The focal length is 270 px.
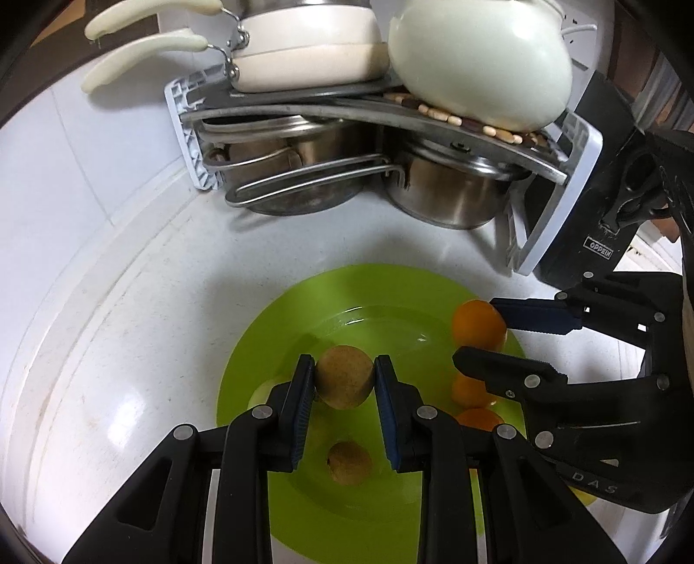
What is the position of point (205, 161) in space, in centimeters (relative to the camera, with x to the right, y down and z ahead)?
(-11.6, -11.1, 18.2)

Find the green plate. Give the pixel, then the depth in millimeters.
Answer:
(277, 320), 187 millimeters

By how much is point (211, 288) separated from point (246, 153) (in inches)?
5.03

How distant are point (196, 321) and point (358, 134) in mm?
228

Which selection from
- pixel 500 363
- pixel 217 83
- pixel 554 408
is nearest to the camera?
pixel 554 408

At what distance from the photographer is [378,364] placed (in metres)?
0.114

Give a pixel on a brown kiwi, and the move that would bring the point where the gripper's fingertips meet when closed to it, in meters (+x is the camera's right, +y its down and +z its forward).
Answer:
(345, 377), offset (0.001, 0.000, -0.024)

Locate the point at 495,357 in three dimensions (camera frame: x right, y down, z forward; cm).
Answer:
(6.8, 2.9, 10.4)

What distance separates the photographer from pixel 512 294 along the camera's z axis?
0.221 metres

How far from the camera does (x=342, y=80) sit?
177mm

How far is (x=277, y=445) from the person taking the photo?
2.67 inches

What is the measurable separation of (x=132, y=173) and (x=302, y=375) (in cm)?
30.8

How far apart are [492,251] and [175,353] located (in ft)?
1.056

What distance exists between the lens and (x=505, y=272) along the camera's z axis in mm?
236

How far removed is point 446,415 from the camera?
0.245 feet

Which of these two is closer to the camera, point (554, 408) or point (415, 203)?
point (554, 408)

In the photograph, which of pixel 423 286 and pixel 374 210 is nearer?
pixel 423 286

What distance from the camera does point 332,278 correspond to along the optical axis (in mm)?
205

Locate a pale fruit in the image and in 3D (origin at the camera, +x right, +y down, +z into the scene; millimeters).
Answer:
(260, 393), at (-45, 53, 131)

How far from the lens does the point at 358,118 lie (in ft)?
0.542
